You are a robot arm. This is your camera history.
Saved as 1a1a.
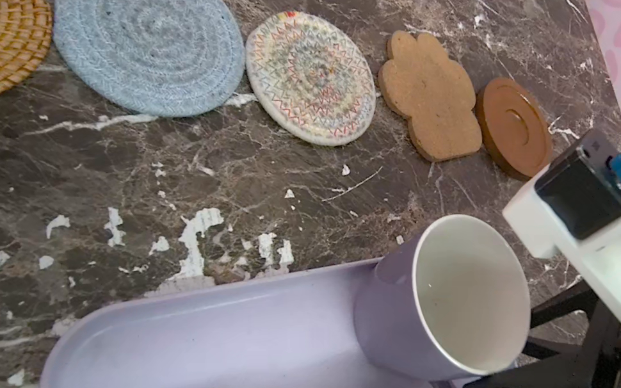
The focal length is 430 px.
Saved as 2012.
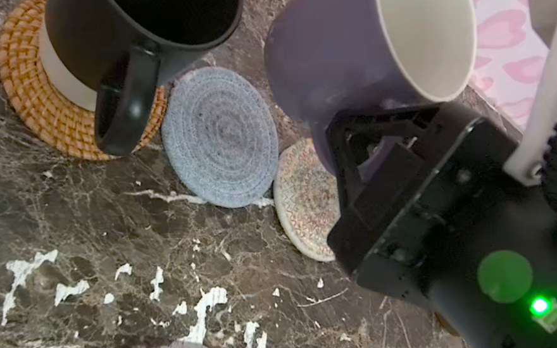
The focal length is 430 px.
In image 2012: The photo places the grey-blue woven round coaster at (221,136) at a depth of 327 millimeters.
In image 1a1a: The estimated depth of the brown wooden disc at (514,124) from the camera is 440 millimeters.
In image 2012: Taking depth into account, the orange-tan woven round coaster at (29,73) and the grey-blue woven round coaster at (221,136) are 136 millimeters apart.
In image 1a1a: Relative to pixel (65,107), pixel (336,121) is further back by 67 millimeters.
